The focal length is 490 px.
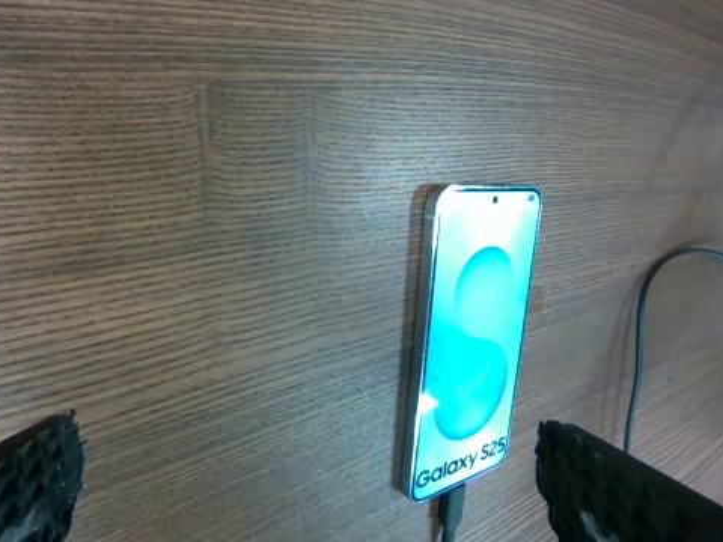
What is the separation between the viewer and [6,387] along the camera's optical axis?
0.391 feet

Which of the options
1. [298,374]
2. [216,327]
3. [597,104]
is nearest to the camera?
[216,327]

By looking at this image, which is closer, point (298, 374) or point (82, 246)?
point (82, 246)

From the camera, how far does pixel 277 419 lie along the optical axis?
176 millimetres

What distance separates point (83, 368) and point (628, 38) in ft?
0.99

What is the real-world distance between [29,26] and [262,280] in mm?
93

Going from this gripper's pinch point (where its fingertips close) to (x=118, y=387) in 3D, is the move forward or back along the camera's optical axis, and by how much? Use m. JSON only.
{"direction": "forward", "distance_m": 0.043}

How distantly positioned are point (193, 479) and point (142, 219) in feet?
0.29

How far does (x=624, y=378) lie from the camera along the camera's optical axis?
0.36 meters

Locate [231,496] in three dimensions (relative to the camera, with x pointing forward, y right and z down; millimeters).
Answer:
(170, -47, 80)

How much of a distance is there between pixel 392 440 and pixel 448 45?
166 millimetres

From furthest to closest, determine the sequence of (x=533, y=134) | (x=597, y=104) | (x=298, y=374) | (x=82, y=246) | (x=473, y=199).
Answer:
(x=597, y=104) → (x=533, y=134) → (x=473, y=199) → (x=298, y=374) → (x=82, y=246)

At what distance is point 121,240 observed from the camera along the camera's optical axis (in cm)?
13.0

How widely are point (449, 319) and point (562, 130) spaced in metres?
0.12

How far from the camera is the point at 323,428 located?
0.19 meters

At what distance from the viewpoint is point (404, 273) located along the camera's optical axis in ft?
0.66

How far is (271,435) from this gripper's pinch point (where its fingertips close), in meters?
0.09

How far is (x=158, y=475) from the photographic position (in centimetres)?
15.1

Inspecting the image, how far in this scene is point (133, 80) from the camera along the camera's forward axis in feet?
0.41

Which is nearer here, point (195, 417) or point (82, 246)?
point (82, 246)

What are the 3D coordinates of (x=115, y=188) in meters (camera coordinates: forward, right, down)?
(0.127, -0.067, -0.022)

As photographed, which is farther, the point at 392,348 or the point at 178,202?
the point at 392,348

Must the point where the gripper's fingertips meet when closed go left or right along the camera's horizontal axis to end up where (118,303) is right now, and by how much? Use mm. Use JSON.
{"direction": "left", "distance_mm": 60}

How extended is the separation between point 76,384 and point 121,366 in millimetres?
13

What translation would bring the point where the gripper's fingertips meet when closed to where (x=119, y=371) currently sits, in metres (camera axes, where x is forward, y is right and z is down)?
(0.042, -0.061, -0.005)

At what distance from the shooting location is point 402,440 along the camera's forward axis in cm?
22.3

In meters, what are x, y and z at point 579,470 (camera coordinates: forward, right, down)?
(0.090, 0.039, 0.036)
